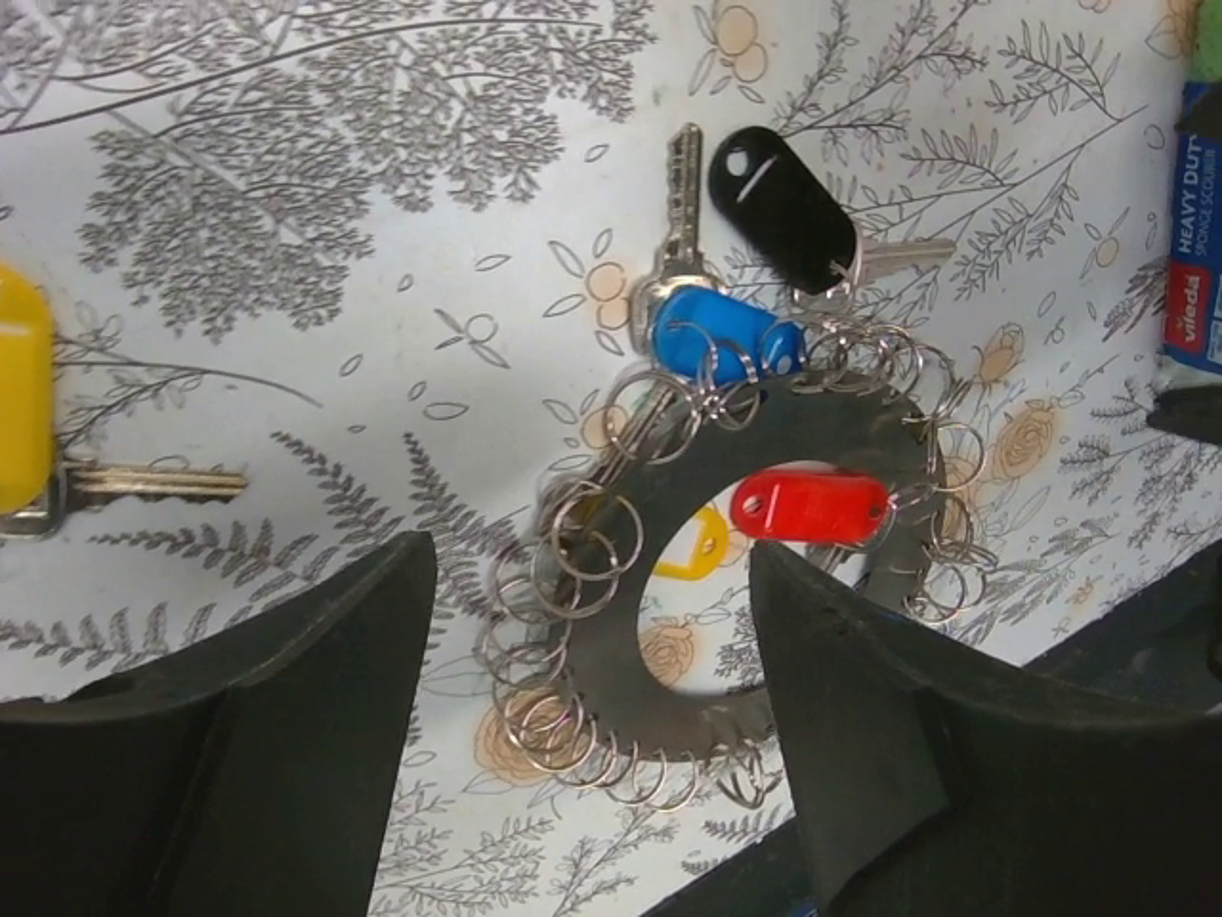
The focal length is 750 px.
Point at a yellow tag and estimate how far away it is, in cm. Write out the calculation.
Position in the image: (27, 453)
Opposite edges: (26, 281), (26, 505)
Span in the image = 505 - 281 = 224 px
True span: about 4.3 cm
Depth = focal length * true span / span in the image = 750 * 4.3 / 224 = 14.4 cm
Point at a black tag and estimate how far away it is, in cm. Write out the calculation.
Position in the image: (760, 186)
Opposite edges: (747, 242), (816, 181)
Span in the image = sqrt((816 - 747)^2 + (242 - 181)^2) = 92 px
True span: about 2.2 cm
Depth = focal length * true span / span in the image = 750 * 2.2 / 92 = 17.9 cm
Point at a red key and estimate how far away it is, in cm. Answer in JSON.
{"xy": [816, 507], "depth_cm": 22.0}
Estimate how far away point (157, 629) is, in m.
0.17
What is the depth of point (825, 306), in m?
0.20
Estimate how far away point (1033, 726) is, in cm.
5.5
